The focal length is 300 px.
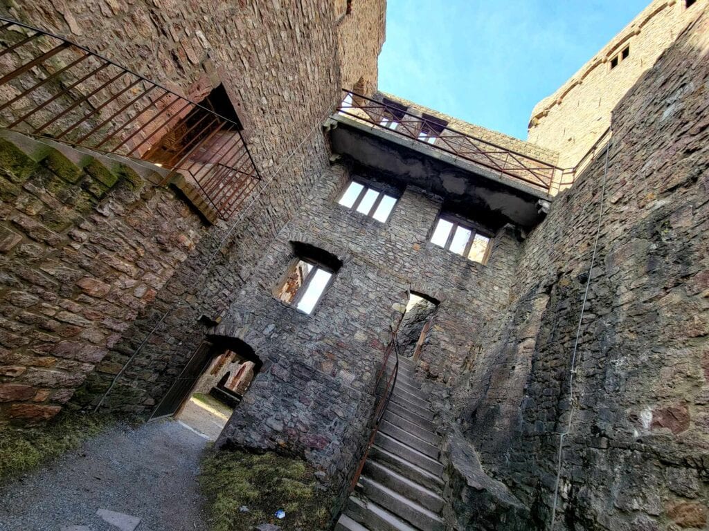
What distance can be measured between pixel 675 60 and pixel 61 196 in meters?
6.94

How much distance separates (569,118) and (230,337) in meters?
11.3

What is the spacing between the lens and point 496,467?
392cm

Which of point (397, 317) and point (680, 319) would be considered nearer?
point (680, 319)

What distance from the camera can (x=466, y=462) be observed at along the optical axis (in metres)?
4.15

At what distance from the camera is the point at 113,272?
2902mm

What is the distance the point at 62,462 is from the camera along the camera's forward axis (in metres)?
2.77

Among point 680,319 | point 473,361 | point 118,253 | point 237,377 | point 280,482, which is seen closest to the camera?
point 680,319

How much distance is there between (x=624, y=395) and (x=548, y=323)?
5.87 feet

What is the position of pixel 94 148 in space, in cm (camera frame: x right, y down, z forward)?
(-208, -93, 236)

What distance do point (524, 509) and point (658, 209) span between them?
345cm

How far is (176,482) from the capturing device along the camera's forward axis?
11.5ft

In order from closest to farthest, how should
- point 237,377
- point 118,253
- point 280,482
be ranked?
point 118,253 → point 280,482 → point 237,377

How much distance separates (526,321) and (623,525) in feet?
10.4

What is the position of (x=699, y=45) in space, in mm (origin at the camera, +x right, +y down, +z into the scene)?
(4037, -2571, 3453)

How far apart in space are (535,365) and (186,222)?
498cm

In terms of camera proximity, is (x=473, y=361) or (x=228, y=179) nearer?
(x=228, y=179)

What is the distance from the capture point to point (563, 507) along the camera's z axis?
2.70 meters

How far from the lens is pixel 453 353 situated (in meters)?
6.36

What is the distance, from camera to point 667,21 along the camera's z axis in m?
6.86

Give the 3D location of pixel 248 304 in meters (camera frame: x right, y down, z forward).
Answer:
(-2.11, 0.78, 5.91)

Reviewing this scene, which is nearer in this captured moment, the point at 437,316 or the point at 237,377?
the point at 437,316

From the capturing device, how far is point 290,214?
685 cm
